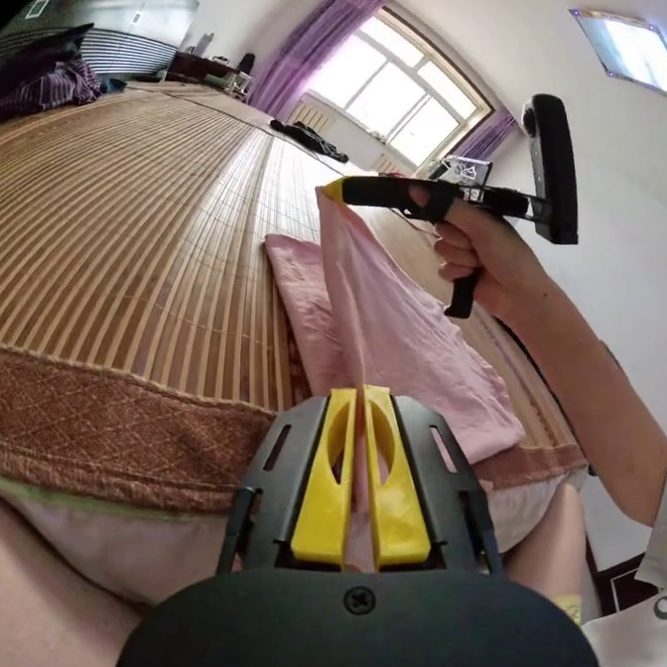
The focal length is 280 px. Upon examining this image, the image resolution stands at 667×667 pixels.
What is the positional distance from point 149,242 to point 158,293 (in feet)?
0.29

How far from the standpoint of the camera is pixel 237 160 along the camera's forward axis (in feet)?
2.19

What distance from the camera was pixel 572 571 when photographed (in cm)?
31.2

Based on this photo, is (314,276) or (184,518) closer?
(184,518)

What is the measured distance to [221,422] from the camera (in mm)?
201

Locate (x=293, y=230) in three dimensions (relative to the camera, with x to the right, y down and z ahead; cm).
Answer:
(-7.9, -20.1, 53.9)

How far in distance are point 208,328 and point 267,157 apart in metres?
0.81

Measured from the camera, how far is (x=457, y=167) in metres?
3.68

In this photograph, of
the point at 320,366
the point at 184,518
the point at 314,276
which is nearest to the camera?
the point at 184,518

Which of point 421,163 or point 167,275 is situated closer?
point 167,275

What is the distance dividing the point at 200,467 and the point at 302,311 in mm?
203

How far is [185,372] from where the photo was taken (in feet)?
0.70

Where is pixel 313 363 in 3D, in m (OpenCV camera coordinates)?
(-0.021, 0.030, 0.281)

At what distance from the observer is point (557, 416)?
82.0 centimetres

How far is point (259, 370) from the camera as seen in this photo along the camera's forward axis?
26.1 cm

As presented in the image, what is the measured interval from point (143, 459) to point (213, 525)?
0.07 meters

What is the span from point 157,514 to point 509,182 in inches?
224.80

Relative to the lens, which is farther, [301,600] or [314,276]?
[314,276]

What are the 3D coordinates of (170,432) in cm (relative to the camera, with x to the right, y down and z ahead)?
(-11.6, 6.3, 17.1)

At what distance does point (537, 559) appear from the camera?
379 millimetres

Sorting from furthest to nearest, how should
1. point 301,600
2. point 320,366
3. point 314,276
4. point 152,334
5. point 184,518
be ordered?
point 314,276 > point 320,366 > point 152,334 > point 184,518 > point 301,600

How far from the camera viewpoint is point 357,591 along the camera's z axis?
4.1cm

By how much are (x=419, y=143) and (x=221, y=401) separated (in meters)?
6.03
